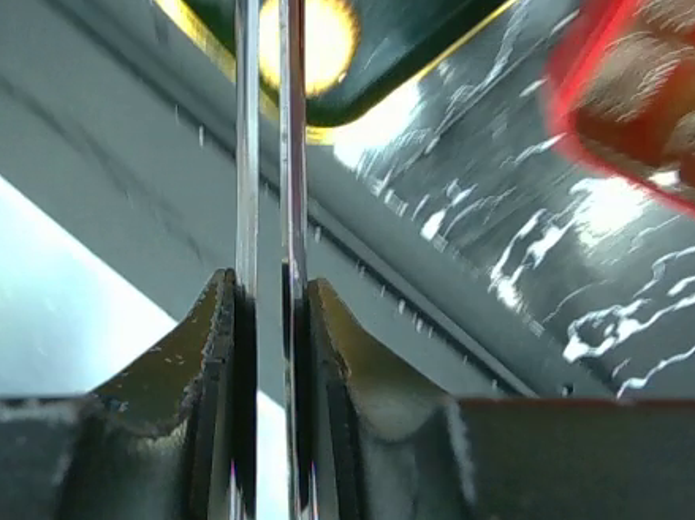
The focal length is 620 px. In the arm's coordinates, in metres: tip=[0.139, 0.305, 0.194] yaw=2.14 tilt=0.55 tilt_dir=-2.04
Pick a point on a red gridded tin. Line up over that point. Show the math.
Red gridded tin: pixel (664, 70)
Where the gripper would land: (382, 111)
Offset right in the image ≈ 0.117 m
Offset up in the image ≈ 0.025 m
Image right, in the arm's axes = (cos(yaw), sin(yaw)) = (cos(2.14), sin(2.14)) = (-0.539, 0.842)
Image up, in the arm's axes = (-sin(yaw), cos(yaw)) = (-0.842, -0.539)
Move = offset right * image right + offset up * image up = 0.117 * (-0.539, 0.842) + 0.025 * (-0.842, -0.539) = (-0.084, 0.085) m
New position = tip + move = (0.139, 0.305) + (-0.084, 0.085) = (0.055, 0.390) m
Length of the move = sqrt((-0.084)^2 + 0.085^2) = 0.120 m
Lined up already (within 0.02 m)? 0.120 >= 0.02, so no
